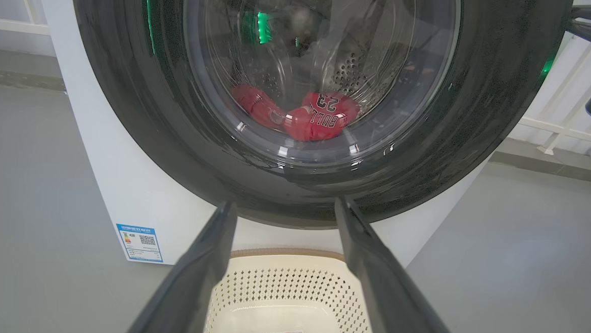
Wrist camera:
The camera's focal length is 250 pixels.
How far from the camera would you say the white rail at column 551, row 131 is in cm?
about 113.8 centimetres
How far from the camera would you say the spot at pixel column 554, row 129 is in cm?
about 112.6 centimetres
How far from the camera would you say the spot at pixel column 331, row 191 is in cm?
about 33.6 centimetres
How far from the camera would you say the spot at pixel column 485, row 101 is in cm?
about 26.4 centimetres
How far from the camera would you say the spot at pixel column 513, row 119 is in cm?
about 26.8 centimetres
